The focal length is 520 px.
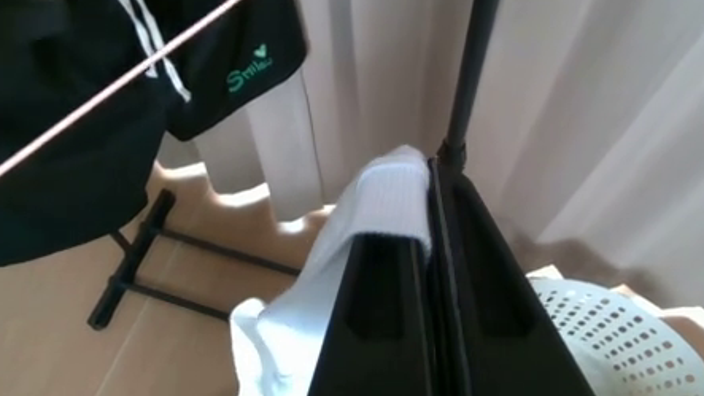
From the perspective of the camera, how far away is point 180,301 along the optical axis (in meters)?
1.34

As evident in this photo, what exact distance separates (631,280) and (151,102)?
43.86 inches

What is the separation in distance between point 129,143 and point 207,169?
0.70 metres

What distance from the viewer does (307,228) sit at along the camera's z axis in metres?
1.44

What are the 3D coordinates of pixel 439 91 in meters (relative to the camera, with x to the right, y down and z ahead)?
(0.156, -0.188, 0.916)

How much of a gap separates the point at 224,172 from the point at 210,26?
74.0cm

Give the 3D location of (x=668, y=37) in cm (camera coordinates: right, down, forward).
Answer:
(39.9, -20.3, 63.3)

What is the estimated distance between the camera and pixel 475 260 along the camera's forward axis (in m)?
0.11

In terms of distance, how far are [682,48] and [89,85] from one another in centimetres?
70.7

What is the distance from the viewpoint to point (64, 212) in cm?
67.2

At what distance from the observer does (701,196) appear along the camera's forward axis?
0.85m

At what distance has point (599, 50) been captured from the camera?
72.7 centimetres

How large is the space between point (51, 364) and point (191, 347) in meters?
0.33

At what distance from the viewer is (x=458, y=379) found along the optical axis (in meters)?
0.08

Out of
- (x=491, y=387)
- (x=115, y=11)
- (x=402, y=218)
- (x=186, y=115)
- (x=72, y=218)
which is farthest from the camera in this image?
(x=186, y=115)

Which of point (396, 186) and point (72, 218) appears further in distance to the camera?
point (72, 218)

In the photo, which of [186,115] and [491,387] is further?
[186,115]

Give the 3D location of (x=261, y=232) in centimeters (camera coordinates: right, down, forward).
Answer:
(-24.3, 9.5, 143.9)

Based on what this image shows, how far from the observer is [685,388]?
3.209 ft

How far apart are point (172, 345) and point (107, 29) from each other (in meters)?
0.95

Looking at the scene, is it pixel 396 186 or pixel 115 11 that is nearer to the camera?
pixel 396 186

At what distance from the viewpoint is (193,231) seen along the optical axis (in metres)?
1.44

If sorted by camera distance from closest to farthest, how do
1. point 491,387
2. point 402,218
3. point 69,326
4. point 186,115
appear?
point 491,387
point 402,218
point 186,115
point 69,326
